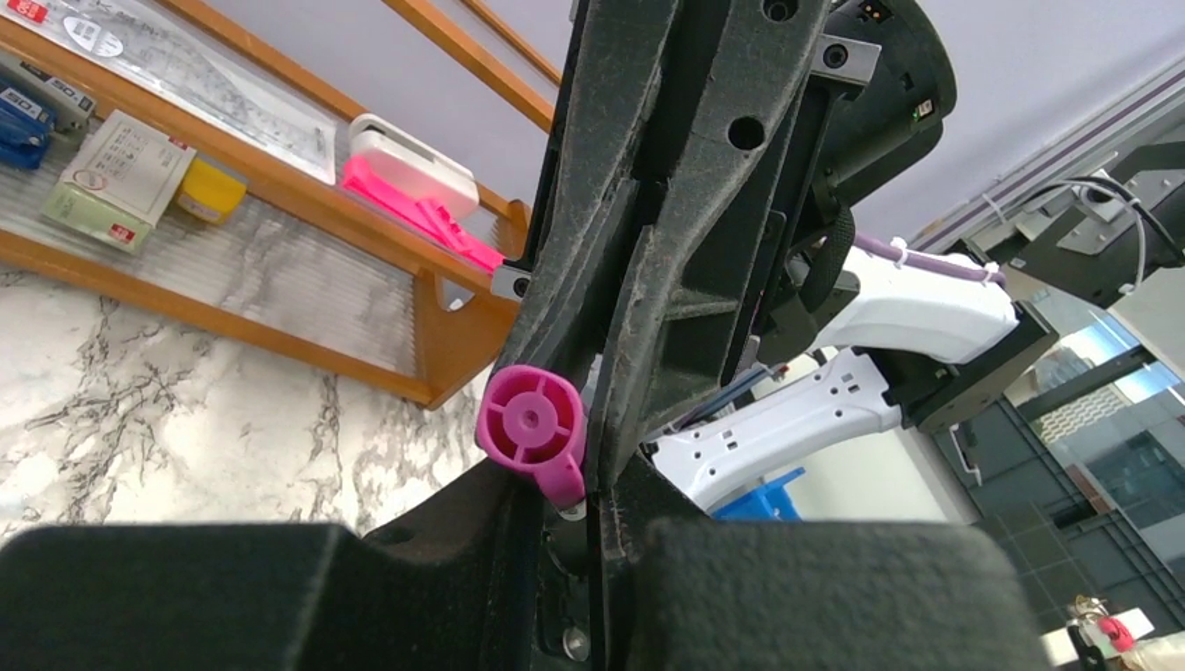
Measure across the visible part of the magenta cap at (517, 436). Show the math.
Real size: about 1.6 cm
Endpoints: (477, 436), (584, 436)
Size in pixels = 584 - 477 = 107 px
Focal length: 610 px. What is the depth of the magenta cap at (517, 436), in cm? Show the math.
Depth = focal length * real size / size in pixels = 610 * 1.6 / 107 = 9.1 cm
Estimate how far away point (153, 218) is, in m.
0.41
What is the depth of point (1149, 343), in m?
2.14
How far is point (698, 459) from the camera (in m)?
0.50
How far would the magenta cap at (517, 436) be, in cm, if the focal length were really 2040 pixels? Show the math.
Depth = focal length * real size / size in pixels = 2040 * 1.6 / 107 = 30.5 cm
